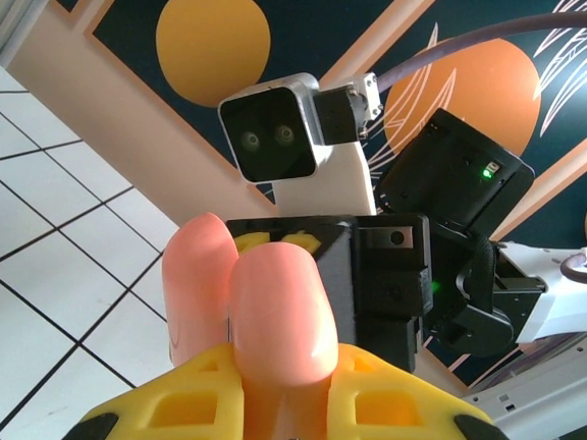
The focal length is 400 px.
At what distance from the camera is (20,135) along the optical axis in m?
0.485

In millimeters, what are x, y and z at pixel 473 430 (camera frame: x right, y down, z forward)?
(26, 31, 60)

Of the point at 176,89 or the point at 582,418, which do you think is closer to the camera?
the point at 582,418

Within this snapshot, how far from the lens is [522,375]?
0.404m

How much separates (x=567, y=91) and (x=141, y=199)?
2.143ft

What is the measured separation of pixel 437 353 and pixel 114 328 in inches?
22.93

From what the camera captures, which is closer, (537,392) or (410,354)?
(410,354)

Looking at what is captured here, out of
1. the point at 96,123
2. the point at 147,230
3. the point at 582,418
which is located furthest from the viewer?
the point at 96,123

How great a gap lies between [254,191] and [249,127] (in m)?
0.496

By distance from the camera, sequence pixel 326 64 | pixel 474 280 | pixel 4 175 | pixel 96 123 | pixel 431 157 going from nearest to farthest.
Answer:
pixel 431 157
pixel 474 280
pixel 4 175
pixel 326 64
pixel 96 123

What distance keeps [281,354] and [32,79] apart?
0.753m

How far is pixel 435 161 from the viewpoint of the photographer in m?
0.227

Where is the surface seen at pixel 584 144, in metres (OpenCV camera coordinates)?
(0.447, -0.117, 0.630)

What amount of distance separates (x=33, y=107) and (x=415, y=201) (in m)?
0.559

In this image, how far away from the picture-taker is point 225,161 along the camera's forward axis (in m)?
0.663

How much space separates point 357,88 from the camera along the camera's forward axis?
172mm

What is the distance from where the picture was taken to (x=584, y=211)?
661 mm

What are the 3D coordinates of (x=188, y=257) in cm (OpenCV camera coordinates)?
(-2.5, 0.9, 9.4)

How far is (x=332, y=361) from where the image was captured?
0.247 ft

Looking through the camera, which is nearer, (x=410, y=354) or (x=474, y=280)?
(x=410, y=354)

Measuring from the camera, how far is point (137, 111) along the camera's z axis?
64.5 centimetres

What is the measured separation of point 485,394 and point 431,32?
0.483 meters

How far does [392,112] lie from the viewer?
62.8 cm
